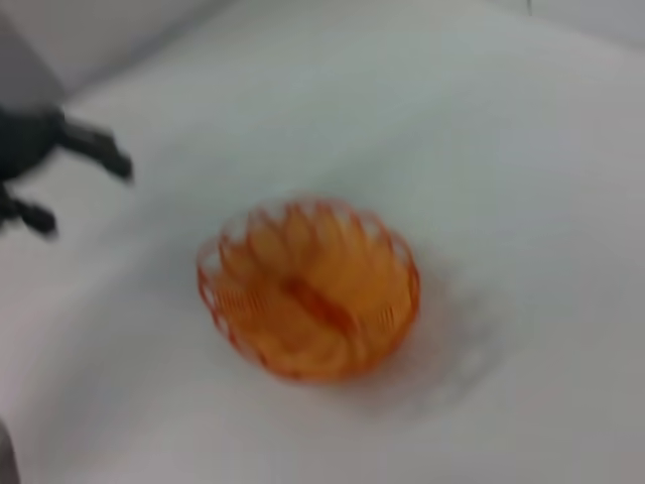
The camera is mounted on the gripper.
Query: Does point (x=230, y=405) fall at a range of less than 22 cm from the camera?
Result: no
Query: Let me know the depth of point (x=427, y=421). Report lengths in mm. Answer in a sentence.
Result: From the viewpoint of this photo, point (x=427, y=421) is 346 mm away.
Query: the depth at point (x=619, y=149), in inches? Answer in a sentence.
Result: From where the picture was taken, point (x=619, y=149) is about 17 in away.
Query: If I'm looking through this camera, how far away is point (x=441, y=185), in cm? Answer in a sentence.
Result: From where the picture was taken, point (x=441, y=185) is about 46 cm away.
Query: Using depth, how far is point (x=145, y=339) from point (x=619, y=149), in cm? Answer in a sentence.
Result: The straight-line distance between point (x=145, y=339) and point (x=619, y=149) is 37 cm.
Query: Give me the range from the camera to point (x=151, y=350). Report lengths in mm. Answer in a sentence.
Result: The camera is separated from point (x=151, y=350) by 459 mm.
